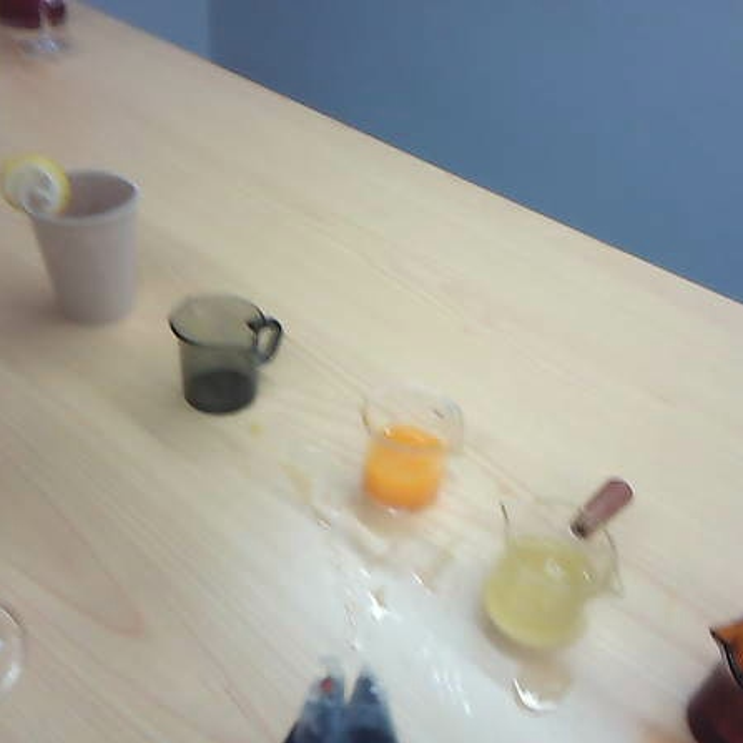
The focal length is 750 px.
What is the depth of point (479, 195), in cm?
81.4
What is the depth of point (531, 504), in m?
0.488
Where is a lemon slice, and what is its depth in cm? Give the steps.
Pixel: (35, 186)
Edge pixels: (34, 155), (34, 211)
Span in the image = 211 − 155 = 56 px
True span ≈ 3.9 cm
Distance from the camera = focal length × true span ÷ span in the image = 750 × 3.9 ÷ 56 = 52.2 cm
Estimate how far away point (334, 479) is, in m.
0.481
